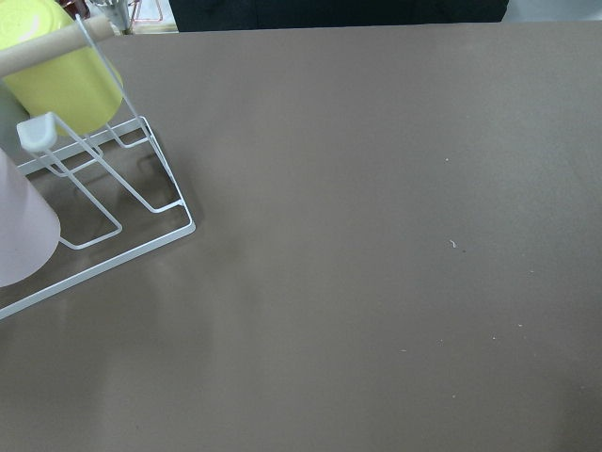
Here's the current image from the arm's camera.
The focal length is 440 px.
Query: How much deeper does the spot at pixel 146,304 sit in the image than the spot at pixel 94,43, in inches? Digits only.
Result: 4.2
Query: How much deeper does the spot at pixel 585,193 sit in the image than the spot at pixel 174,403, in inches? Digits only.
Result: 2.8
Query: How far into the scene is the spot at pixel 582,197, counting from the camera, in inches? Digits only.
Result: 15.9
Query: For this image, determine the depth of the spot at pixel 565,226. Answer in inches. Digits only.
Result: 15.4
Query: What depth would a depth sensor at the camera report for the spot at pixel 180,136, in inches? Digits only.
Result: 16.9
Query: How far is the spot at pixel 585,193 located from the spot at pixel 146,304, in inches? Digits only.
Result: 16.0
